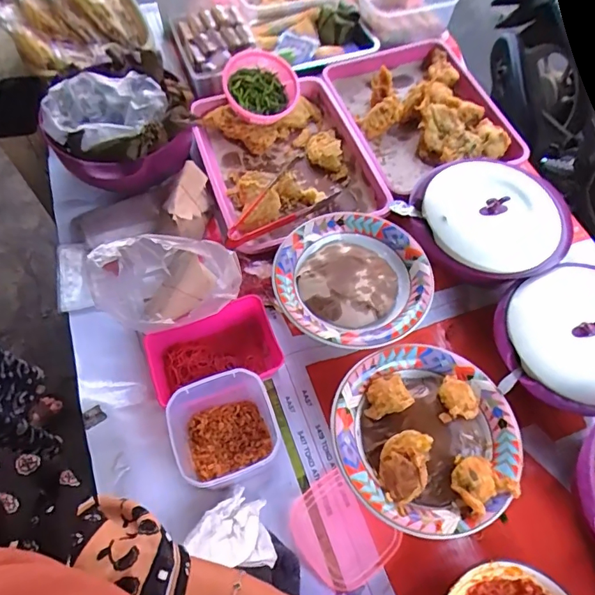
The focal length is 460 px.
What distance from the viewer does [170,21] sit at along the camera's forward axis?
37.66 inches

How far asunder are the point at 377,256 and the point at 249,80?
1.328 feet

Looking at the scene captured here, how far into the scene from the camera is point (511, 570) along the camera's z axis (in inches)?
20.47

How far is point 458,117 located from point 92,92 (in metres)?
0.63

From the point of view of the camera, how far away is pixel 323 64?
91.4 cm

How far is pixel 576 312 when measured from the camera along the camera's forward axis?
633 millimetres

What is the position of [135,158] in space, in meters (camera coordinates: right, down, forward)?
(-0.241, -0.206, 0.689)

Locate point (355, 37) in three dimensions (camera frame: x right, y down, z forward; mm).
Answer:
(131, -590, 1053)

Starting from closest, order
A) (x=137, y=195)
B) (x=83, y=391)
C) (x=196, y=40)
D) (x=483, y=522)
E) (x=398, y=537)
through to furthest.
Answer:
1. (x=483, y=522)
2. (x=398, y=537)
3. (x=83, y=391)
4. (x=137, y=195)
5. (x=196, y=40)

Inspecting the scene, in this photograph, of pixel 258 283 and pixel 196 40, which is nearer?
pixel 258 283

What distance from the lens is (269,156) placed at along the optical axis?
0.87 metres

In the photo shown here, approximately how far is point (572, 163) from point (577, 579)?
3.458ft

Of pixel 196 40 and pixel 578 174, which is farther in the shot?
pixel 578 174

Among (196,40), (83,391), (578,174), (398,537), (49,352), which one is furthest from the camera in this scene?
(49,352)

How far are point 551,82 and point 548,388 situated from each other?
48.19 inches

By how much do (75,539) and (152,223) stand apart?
1.715ft

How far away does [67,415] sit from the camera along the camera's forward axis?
1.36 m

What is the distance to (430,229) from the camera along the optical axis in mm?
687

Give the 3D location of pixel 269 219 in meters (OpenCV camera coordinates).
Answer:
(-0.047, -0.129, 0.768)

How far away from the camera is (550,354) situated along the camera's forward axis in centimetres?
61.8

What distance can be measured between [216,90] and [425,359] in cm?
64.4

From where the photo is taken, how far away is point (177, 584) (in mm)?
345

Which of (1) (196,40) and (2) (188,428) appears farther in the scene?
(1) (196,40)
